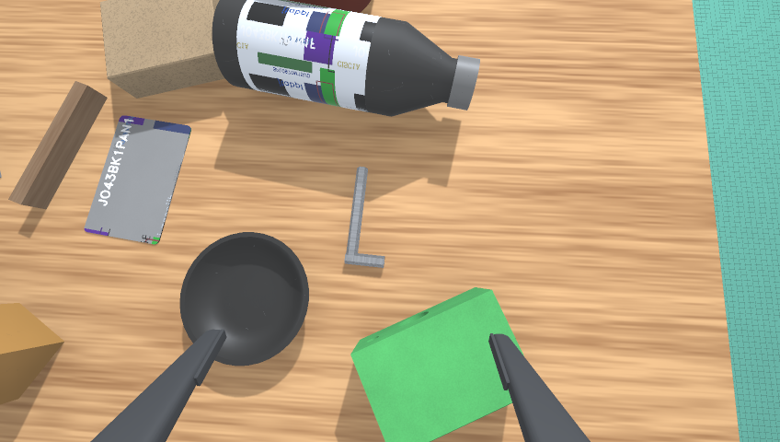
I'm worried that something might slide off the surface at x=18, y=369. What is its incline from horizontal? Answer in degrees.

90

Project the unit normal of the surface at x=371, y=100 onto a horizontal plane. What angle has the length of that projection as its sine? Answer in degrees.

76

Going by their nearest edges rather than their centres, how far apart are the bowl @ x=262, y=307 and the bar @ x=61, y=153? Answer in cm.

12.2

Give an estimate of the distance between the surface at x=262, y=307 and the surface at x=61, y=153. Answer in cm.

17.6

